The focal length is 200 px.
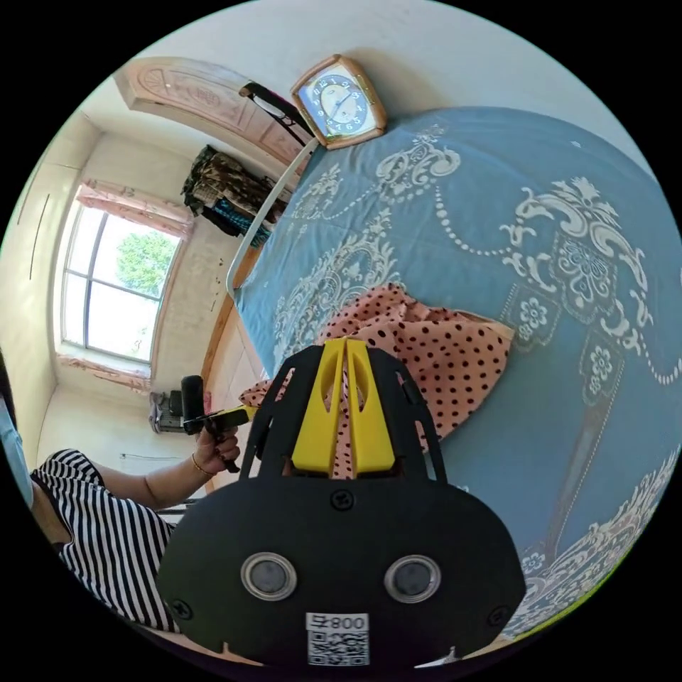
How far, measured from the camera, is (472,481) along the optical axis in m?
0.19

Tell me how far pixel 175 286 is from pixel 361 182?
3180mm

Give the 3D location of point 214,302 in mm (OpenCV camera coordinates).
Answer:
(-2060, -735, 2808)

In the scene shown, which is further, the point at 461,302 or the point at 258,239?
the point at 258,239

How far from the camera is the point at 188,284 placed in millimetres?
2411

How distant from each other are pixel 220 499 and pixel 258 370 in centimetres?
203.5

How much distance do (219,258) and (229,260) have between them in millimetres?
146

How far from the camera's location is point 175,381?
2988mm

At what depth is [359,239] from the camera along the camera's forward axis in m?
0.42

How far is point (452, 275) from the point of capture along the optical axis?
0.882 feet

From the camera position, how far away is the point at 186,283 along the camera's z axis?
2380 millimetres

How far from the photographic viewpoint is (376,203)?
40.8cm

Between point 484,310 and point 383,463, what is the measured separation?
265 millimetres

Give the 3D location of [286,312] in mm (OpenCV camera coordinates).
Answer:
(-156, -102, 556)

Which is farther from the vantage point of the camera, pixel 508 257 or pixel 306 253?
pixel 306 253

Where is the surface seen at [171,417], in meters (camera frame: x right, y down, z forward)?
(-3.086, 1.258, 2.707)

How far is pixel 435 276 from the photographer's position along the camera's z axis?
0.939ft

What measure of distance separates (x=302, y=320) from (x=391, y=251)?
26.5 cm

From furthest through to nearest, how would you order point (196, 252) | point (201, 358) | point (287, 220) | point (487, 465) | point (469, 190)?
point (201, 358)
point (196, 252)
point (287, 220)
point (469, 190)
point (487, 465)

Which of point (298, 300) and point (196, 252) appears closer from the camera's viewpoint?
point (298, 300)

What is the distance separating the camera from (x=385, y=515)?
0.04 metres

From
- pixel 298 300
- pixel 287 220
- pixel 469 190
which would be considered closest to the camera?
pixel 469 190

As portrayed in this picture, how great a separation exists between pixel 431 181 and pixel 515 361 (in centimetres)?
39.3
